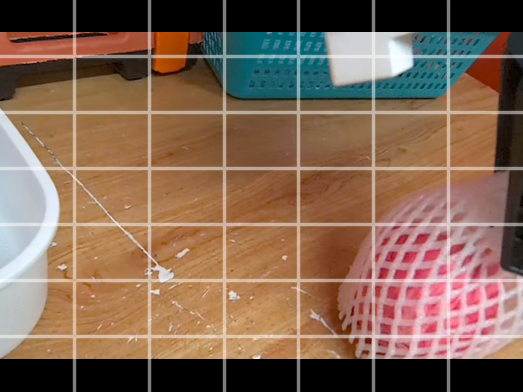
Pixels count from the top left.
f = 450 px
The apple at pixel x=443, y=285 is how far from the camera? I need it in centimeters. 20.8
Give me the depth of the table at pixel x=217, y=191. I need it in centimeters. 33.3
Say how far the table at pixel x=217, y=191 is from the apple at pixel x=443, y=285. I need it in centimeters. 17.5
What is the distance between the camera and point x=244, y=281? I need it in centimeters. 27.4
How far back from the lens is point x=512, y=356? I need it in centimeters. 28.0
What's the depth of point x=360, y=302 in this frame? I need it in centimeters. 23.2
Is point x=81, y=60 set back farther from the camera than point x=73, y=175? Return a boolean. true
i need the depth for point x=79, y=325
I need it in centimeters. 22.5
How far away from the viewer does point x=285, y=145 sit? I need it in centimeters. 40.3
